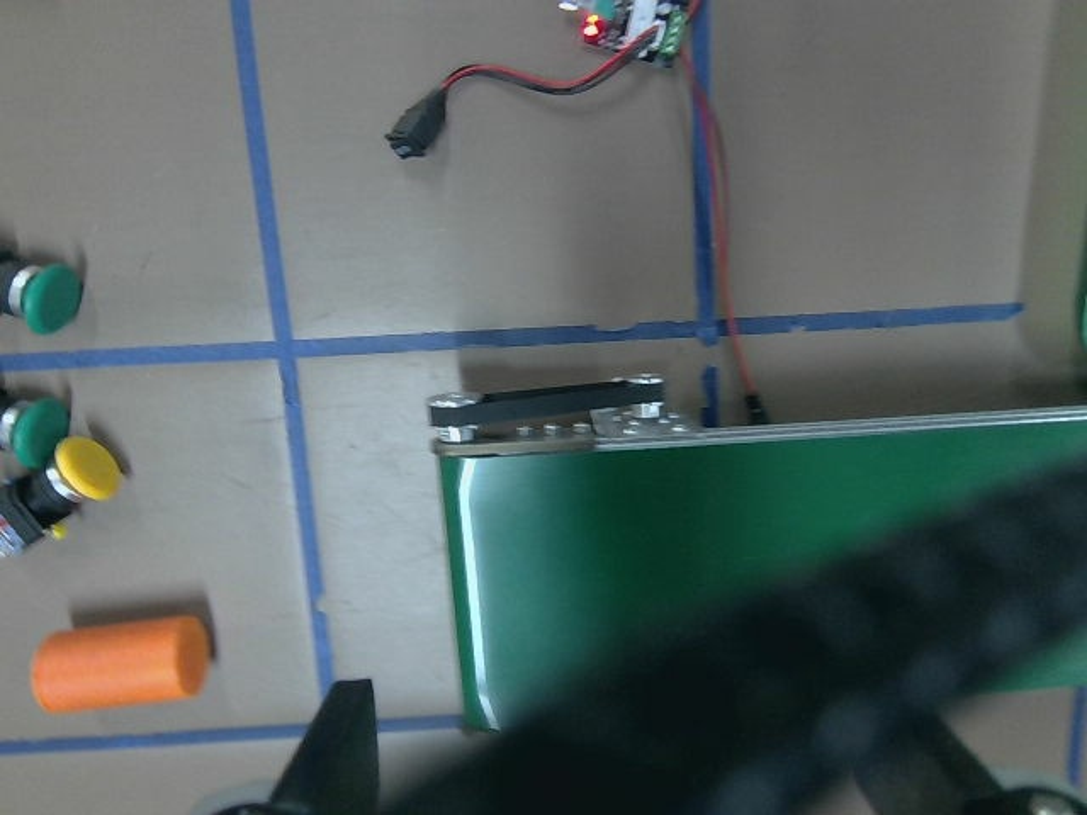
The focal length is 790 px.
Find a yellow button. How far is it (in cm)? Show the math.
Pixel: (89, 467)
Edge pixels: (62, 441), (114, 493)
Apparent span = √((114 − 62)² + (493 − 441)²) = 74 px
Real span ≈ 3.8 cm
Distance from the camera = focal length × real span / apparent span = 790 × 3.8 / 74 = 40.6 cm
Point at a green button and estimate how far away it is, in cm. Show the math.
Pixel: (51, 296)
Edge pixels: (51, 265), (51, 331)
Apparent span = 331 − 265 = 66 px
Real span ≈ 3.5 cm
Distance from the camera = focal length × real span / apparent span = 790 × 3.5 / 66 = 41.9 cm
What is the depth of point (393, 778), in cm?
50.3
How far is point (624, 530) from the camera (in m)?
0.40
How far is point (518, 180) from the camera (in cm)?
43.1
